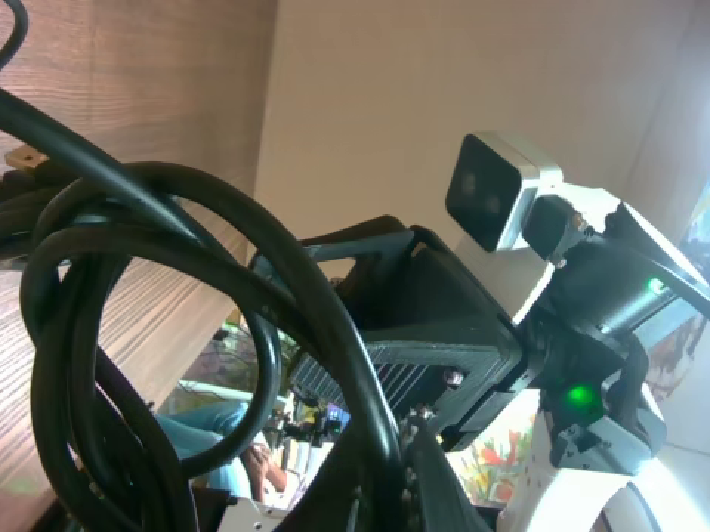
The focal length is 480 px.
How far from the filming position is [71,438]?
0.378 feet

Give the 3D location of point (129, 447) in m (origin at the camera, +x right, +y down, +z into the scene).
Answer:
(-0.055, 0.044, 0.120)

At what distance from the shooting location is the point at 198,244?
93 millimetres

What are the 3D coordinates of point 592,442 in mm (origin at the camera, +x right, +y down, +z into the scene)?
(140, 104, 270)

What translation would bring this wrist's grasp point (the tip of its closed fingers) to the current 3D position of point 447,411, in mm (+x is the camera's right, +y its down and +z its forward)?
(33, 28, 105)

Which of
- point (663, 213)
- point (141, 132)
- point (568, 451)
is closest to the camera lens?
point (568, 451)

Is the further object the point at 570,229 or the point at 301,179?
the point at 301,179

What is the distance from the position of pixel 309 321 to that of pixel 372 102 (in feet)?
2.557

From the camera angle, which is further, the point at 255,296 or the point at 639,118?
the point at 639,118

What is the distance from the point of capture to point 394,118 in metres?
0.814

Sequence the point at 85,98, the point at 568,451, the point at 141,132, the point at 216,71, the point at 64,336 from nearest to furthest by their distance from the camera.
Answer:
1. the point at 64,336
2. the point at 568,451
3. the point at 85,98
4. the point at 141,132
5. the point at 216,71

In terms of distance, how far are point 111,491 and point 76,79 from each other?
0.351 meters

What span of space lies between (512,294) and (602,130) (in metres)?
0.695

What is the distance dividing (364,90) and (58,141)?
77.3 cm

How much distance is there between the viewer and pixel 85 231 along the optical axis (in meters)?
0.095

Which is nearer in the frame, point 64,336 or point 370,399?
point 370,399

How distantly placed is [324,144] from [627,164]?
1.723 ft

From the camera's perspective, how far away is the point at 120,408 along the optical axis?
0.121 metres

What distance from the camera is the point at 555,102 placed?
773 millimetres

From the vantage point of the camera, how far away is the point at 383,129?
0.822 metres

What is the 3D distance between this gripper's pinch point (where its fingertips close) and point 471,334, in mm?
98

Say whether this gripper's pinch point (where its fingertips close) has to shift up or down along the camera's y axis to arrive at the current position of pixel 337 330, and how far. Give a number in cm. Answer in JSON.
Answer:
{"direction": "up", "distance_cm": 2.3}

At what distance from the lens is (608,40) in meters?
0.731

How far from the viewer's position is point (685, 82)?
732mm

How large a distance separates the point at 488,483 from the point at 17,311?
9.649ft

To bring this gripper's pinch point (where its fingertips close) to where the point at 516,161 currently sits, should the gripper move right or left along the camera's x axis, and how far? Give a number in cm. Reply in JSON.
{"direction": "right", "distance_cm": 6.1}

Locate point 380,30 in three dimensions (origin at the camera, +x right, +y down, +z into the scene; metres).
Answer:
(0.043, -0.379, 0.768)
